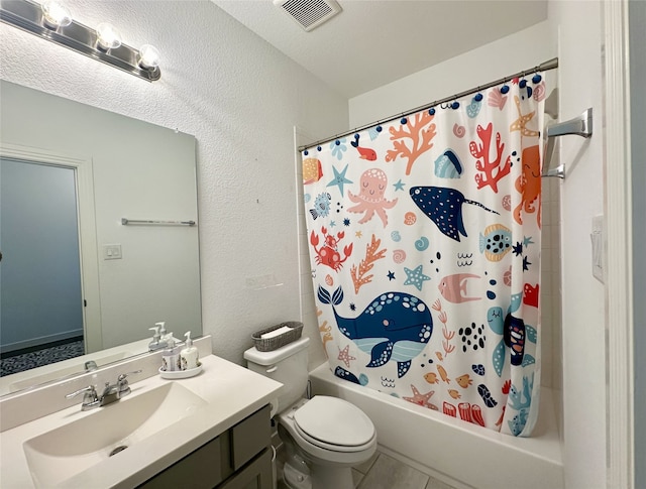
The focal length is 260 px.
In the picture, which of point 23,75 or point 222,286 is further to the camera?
point 222,286

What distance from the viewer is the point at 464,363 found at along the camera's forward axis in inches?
53.5

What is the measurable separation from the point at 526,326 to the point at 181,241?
1636 mm

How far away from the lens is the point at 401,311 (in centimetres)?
153

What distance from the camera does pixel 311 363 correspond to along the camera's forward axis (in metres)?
1.90

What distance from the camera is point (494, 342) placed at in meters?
1.24

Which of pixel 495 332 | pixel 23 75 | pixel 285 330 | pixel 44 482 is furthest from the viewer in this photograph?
pixel 285 330

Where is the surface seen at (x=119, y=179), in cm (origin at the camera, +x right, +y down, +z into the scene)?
(-84, -27, 109)

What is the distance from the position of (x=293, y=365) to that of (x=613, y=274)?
57.1 inches

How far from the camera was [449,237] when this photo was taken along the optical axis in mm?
1350

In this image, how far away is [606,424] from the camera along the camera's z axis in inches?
15.6

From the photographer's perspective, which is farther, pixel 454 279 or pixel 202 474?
pixel 454 279

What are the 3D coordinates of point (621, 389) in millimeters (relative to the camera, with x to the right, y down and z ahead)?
(363, 177, 320)

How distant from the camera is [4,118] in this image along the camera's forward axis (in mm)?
843

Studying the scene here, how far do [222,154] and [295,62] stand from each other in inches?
38.2

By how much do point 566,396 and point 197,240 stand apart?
5.63 feet

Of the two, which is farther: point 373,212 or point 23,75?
point 373,212

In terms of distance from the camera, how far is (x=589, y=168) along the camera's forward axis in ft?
1.77

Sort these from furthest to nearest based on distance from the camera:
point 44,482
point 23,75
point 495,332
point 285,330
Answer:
point 285,330
point 495,332
point 23,75
point 44,482

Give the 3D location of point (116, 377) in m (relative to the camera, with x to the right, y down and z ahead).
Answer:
(-0.81, 0.52, 1.03)

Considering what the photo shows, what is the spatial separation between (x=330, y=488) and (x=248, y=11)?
8.21ft

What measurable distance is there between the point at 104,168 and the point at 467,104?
5.40 feet

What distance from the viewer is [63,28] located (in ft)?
3.01
